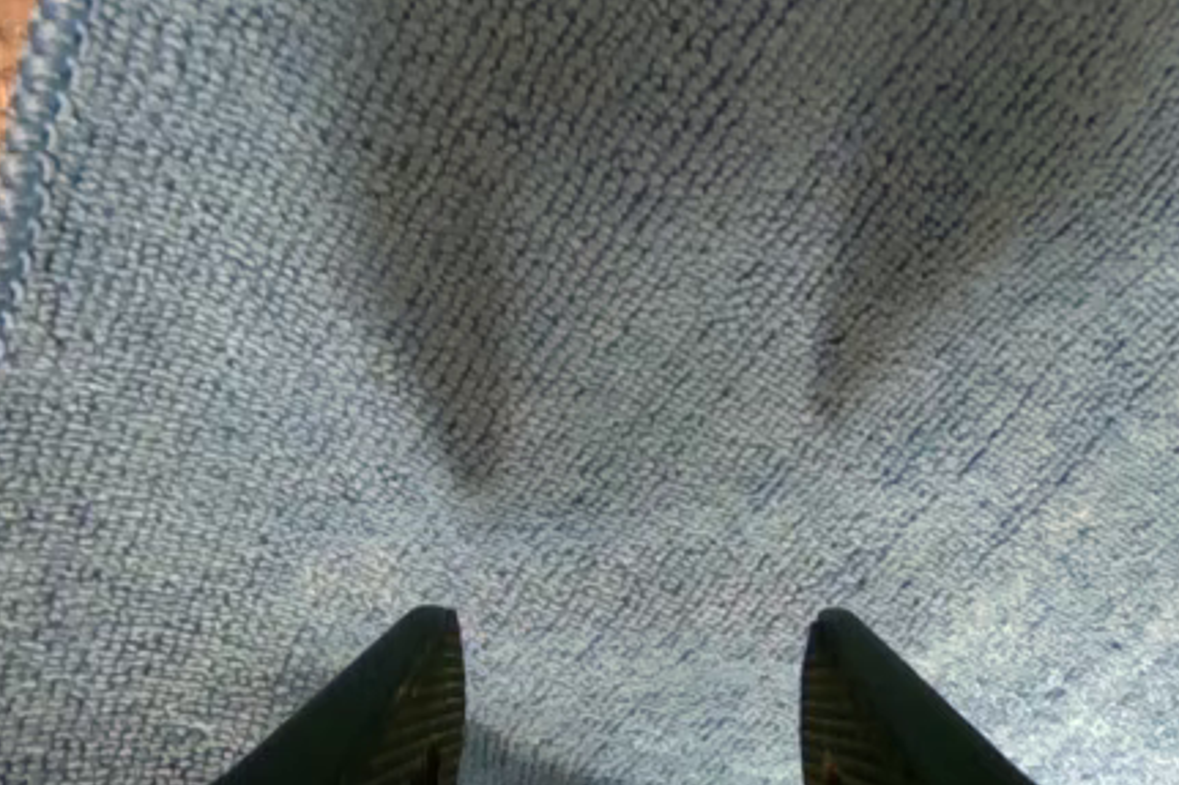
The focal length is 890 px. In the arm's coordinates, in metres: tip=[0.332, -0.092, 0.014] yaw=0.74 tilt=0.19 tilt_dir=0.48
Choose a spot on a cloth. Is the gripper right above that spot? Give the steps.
Cloth: pixel (687, 242)
Spot straight below the gripper: (582, 500)
Error right in the image ≈ 0.012 m
Error up in the image ≈ 0.037 m
Image right, in the arm's axes = (cos(yaw), sin(yaw)) = (cos(0.74), sin(0.74)) = (0.738, 0.674)
Image up, in the arm's axes = (-sin(yaw), cos(yaw)) = (-0.674, 0.738)
Move = error right × image right + error up × image up = 0.012 × (0.738, 0.674) + 0.037 × (-0.674, 0.738) = (-0.016, 0.035) m
Target = tip + move = (0.332, -0.092) + (-0.016, 0.035) = (0.316, -0.057) m
Length of the move = √((-0.016)² + 0.035²) = 0.038 m
Lined up (within 0.02 m)? 0.038 ≥ 0.02, so no
